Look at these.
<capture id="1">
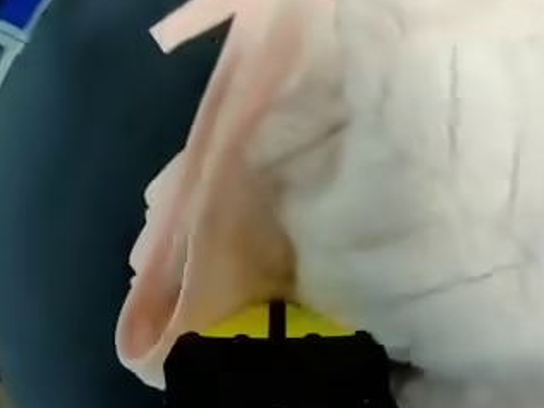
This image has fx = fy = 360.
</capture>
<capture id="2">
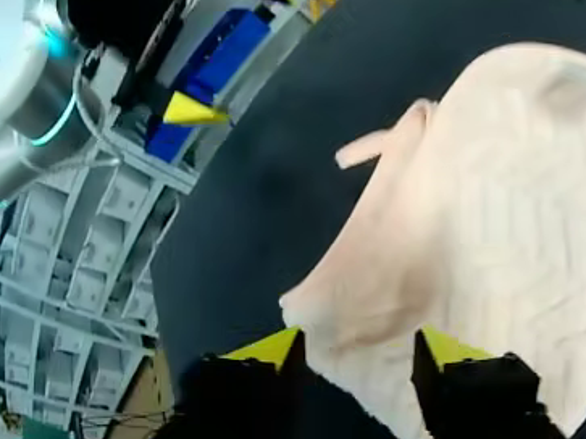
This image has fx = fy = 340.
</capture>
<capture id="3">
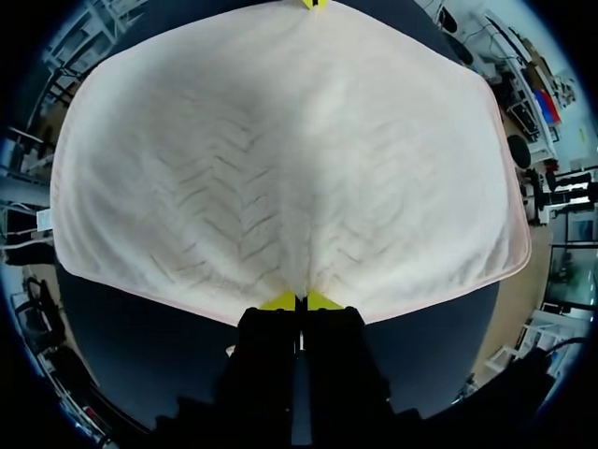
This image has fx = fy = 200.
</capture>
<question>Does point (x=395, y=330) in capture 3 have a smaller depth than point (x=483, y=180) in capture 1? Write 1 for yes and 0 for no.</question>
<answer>0</answer>
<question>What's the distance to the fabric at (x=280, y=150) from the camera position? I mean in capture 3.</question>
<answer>5.4 inches.</answer>
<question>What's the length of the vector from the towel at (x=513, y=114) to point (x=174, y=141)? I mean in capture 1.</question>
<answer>5.9 inches.</answer>
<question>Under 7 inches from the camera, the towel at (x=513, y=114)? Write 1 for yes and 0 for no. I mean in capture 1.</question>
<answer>1</answer>
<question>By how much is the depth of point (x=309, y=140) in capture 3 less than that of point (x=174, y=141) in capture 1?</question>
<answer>1.3 inches.</answer>
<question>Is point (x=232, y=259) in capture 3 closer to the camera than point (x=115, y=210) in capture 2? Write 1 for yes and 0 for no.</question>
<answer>1</answer>
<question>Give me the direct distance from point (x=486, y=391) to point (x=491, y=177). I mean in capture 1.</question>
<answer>2.6 inches.</answer>
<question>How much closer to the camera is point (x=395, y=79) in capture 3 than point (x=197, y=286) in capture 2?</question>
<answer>12.3 inches.</answer>
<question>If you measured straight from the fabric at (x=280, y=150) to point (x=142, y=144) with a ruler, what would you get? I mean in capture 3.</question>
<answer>5.3 inches.</answer>
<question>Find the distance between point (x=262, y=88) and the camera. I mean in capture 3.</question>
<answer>5.4 inches.</answer>
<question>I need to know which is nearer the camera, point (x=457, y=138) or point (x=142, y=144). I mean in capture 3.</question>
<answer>Point (x=142, y=144).</answer>
